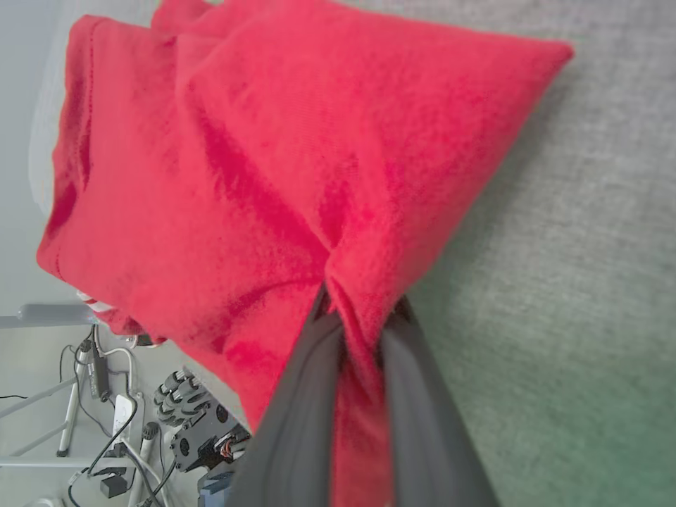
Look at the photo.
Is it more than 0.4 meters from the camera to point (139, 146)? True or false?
False.

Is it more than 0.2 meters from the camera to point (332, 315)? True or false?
False.

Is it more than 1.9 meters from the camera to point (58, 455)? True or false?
False.

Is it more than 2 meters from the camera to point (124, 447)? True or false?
False.

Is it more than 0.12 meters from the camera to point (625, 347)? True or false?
False.

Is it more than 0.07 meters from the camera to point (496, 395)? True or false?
True.

